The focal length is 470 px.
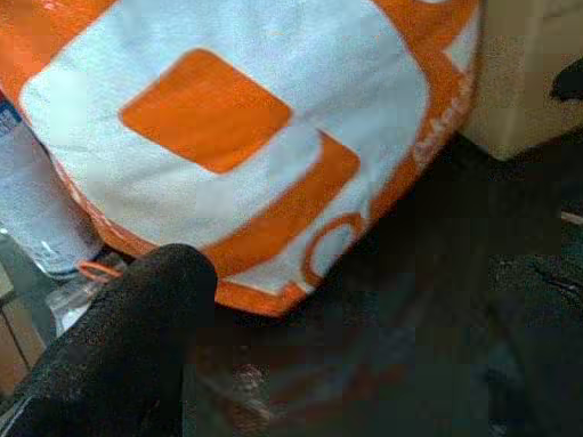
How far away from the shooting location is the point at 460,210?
14.04 inches

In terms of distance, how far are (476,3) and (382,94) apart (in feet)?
0.32

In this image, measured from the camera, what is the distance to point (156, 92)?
20.1 cm

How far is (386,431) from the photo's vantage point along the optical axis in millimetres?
261

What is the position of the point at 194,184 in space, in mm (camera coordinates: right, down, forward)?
(-48, -17, 235)

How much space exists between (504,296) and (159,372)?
66 mm

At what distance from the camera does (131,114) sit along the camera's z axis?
0.675ft

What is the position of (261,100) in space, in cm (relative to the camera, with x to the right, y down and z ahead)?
(-1.4, -5.5, 21.9)

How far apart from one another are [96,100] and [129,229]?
92mm

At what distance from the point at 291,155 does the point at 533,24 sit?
0.20 metres

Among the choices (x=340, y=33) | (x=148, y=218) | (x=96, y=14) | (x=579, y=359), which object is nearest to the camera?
(x=579, y=359)

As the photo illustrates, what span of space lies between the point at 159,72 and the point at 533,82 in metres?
0.28

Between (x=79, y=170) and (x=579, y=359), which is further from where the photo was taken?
(x=79, y=170)

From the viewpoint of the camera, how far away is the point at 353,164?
10.92 inches

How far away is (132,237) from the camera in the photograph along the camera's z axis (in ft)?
0.92

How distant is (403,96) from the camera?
0.28m

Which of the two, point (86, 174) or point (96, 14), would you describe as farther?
point (86, 174)

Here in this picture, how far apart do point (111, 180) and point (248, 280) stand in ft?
0.34

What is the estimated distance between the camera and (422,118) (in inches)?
12.03

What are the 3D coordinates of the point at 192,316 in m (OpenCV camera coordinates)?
(-0.019, 0.019, 0.088)

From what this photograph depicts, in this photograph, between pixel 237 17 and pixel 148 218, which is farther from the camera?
pixel 148 218

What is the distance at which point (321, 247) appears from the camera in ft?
0.98

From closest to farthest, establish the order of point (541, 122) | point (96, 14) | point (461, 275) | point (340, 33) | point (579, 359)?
1. point (579, 359)
2. point (96, 14)
3. point (340, 33)
4. point (461, 275)
5. point (541, 122)
